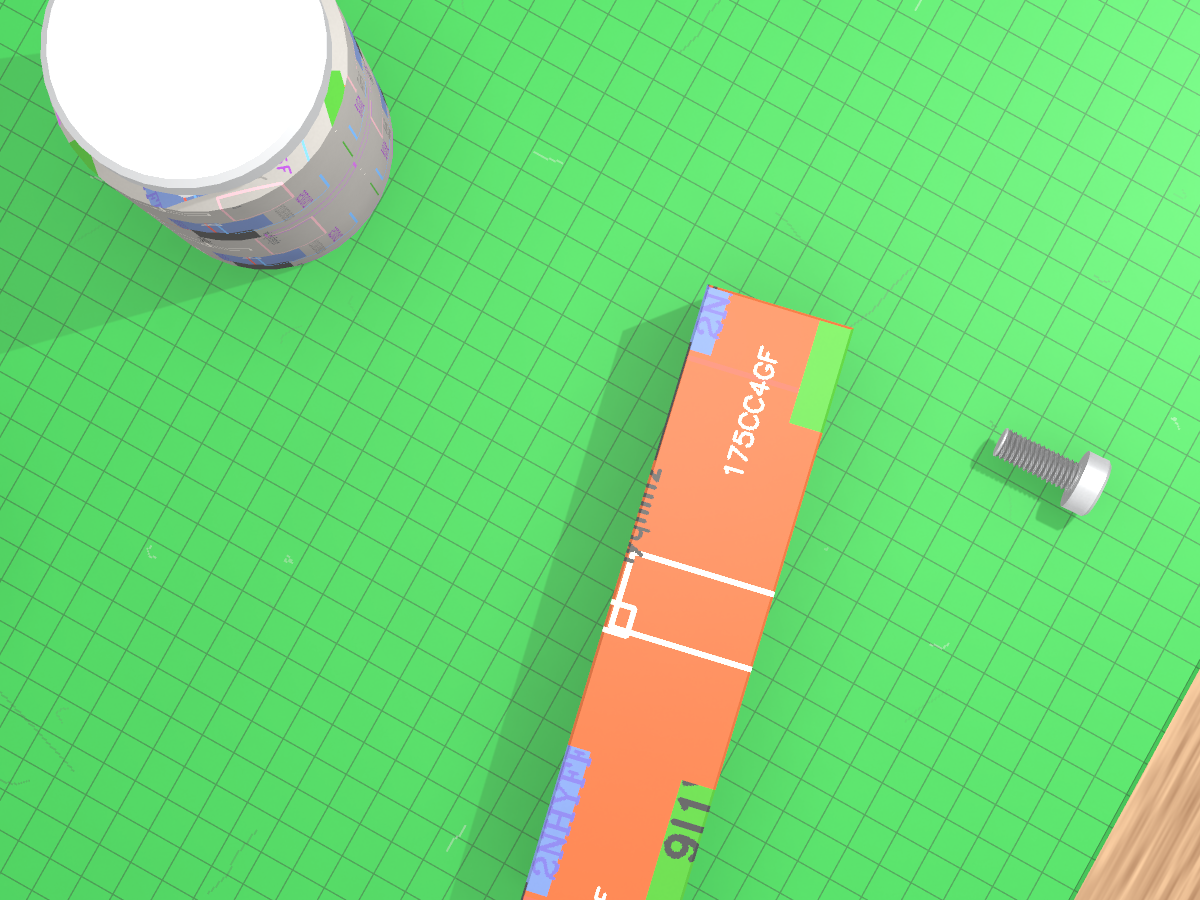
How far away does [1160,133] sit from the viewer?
0.721 meters

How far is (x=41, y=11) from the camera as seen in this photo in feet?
2.383

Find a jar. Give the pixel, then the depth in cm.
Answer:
[224, 119], 57.8 cm

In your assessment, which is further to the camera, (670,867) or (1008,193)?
(1008,193)

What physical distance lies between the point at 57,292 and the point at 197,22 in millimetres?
169

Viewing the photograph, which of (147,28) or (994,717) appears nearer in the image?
(147,28)

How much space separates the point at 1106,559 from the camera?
714 mm

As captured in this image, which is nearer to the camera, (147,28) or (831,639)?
(147,28)

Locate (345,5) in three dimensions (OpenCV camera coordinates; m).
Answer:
(-0.080, -0.140, 0.725)

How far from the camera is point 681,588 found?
0.677 metres

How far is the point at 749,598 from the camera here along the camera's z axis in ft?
2.221

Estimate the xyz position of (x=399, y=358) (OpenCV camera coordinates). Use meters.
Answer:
(-0.063, -0.029, 0.720)

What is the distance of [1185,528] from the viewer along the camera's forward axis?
715 mm

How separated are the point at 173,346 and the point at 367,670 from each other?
0.118 meters

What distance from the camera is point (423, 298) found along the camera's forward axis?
721 mm

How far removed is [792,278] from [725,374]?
0.056 metres

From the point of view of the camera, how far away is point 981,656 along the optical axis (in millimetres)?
713

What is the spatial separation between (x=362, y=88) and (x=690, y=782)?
0.725 ft
